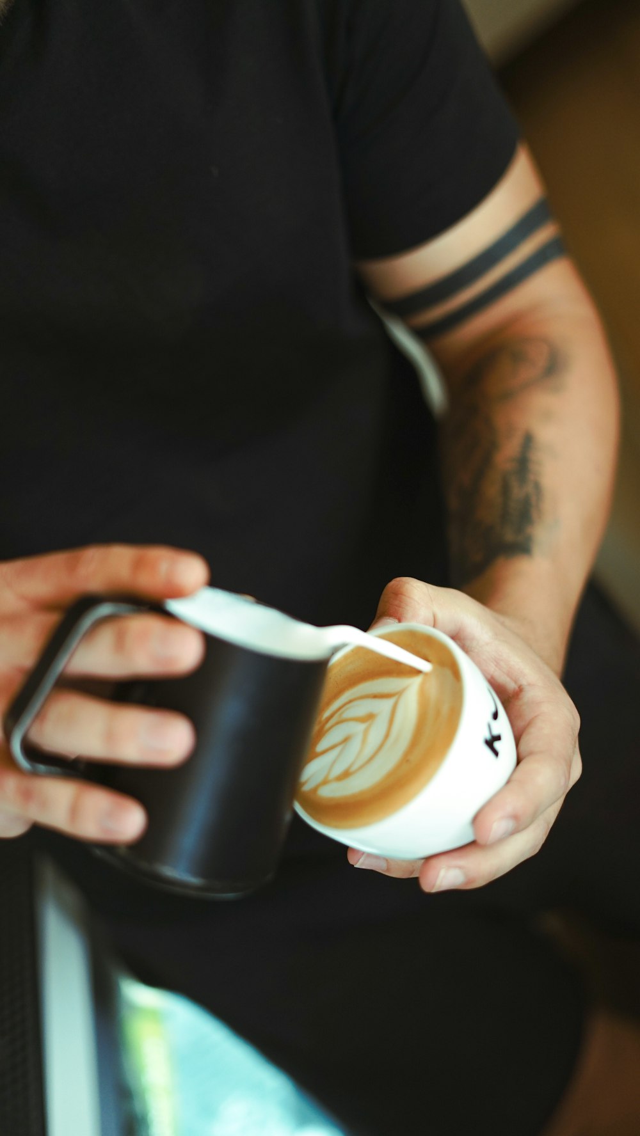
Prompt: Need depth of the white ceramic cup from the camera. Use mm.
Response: 414 millimeters

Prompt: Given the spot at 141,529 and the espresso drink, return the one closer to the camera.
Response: the espresso drink

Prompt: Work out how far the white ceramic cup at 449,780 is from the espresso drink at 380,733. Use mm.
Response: 39 millimeters

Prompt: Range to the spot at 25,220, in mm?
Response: 536 millimeters

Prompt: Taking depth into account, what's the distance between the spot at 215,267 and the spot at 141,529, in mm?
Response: 149 millimeters

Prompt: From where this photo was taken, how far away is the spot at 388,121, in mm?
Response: 610 millimeters

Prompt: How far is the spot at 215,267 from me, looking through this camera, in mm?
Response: 589 millimeters

